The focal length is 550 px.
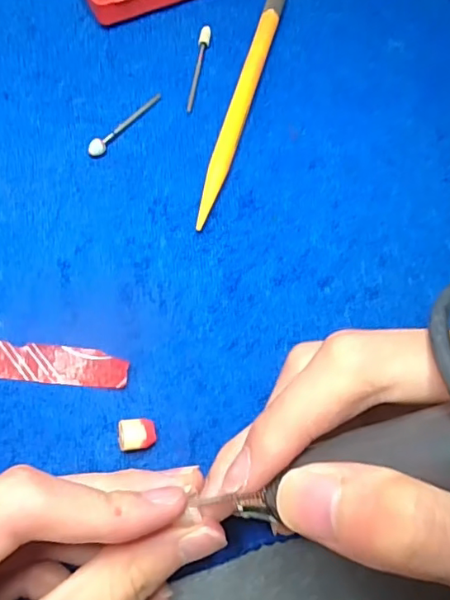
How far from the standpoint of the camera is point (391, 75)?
260 mm

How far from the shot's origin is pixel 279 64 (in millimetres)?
258

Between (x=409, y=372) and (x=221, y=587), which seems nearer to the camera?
(x=409, y=372)

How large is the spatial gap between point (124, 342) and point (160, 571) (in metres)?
0.09

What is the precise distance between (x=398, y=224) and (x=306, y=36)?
0.336ft

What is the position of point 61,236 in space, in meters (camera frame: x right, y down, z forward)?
(-0.067, -0.026, 0.225)

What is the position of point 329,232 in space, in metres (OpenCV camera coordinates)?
(0.044, -0.028, 0.231)

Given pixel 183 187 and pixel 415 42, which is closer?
pixel 183 187

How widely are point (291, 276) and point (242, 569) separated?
4.40 inches

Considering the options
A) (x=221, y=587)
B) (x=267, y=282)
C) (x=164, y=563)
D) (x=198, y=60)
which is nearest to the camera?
(x=164, y=563)

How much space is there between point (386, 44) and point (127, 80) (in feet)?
0.40

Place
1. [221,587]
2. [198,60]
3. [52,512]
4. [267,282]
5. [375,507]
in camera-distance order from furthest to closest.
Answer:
[198,60]
[267,282]
[221,587]
[52,512]
[375,507]

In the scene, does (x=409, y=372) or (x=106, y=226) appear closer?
(x=409, y=372)

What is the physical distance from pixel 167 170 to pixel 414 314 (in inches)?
4.68

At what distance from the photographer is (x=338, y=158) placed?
243 millimetres

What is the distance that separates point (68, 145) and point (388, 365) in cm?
17.2

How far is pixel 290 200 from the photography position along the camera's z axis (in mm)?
235

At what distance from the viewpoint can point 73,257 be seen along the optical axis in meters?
0.22

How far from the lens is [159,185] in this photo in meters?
0.23

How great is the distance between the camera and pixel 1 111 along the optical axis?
24.4 centimetres

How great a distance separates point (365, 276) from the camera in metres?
0.23

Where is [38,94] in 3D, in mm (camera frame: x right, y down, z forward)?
(-84, -92, 249)

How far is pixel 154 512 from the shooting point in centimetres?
14.6
